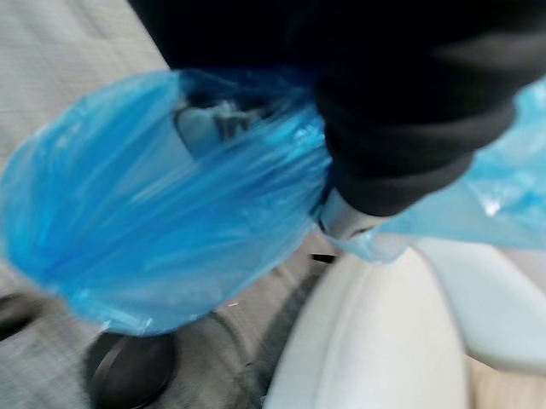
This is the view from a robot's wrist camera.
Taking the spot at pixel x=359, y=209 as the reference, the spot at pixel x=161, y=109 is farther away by 0.8 inches.
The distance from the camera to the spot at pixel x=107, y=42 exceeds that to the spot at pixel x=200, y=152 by 22.3 inches.
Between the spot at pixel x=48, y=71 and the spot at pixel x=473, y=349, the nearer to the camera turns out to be the spot at pixel x=48, y=71.
